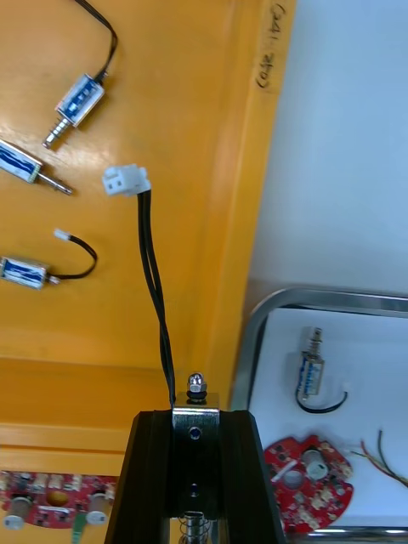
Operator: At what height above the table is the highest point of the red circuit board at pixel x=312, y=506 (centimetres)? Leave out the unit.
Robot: 1.8
